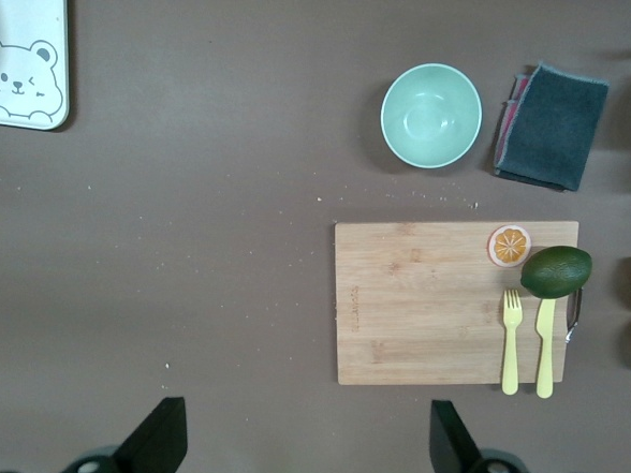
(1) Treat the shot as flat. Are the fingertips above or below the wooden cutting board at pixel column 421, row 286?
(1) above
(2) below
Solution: (2) below
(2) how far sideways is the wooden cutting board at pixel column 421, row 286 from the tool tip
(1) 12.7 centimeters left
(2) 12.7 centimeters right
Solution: (2) 12.7 centimeters right
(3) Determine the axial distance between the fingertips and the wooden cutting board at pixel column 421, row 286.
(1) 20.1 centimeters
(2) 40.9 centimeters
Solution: (2) 40.9 centimeters
